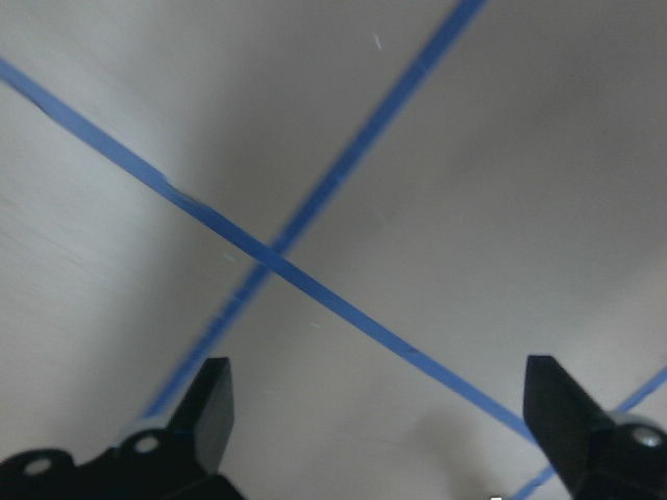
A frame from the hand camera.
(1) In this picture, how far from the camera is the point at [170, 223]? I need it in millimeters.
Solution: ~270mm
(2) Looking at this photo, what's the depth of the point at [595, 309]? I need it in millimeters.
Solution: ~299mm
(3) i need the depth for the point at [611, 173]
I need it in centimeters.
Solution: ~26.8cm
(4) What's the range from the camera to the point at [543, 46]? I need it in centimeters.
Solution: ~24.2cm
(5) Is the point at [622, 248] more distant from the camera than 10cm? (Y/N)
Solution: Y
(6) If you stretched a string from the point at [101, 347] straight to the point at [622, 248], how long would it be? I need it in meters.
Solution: ~0.317m
